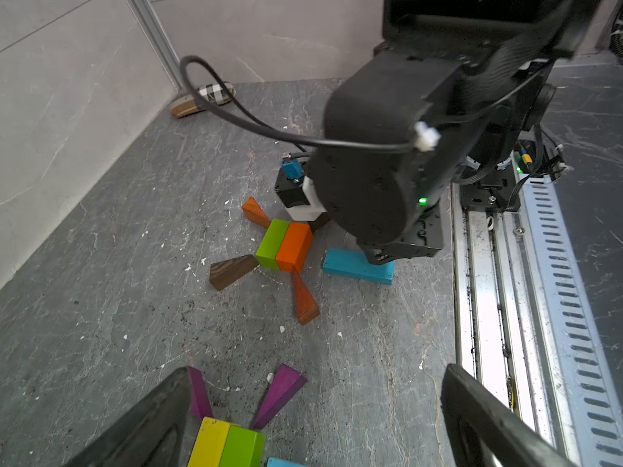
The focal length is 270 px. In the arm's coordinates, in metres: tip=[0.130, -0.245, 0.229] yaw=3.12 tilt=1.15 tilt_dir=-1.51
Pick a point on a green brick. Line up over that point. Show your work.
Green brick: pixel (277, 229)
Where the gripper would land: (359, 433)
Offset right in the picture ~ -0.090 m
Offset up in the picture ~ 0.222 m
Picture right, in the arm's axes = (cos(yaw), sin(yaw)) = (cos(3.12), sin(3.12)) = (-1.000, 0.022)
Picture up, in the arm's axes = (-sin(yaw), cos(yaw)) = (-0.022, -1.000)
Move = offset right * picture right + offset up * picture up = -0.090 * (-1.000, 0.022) + 0.222 * (-0.022, -1.000) = (0.085, -0.224) m
New position = tip + move = (0.130, -0.245) + (0.085, -0.224) = (0.215, -0.469) m
Length of the move = sqrt(0.085**2 + (-0.224)**2) = 0.240 m
Lined up already (within 0.02 m)? 0.240 >= 0.02, so no
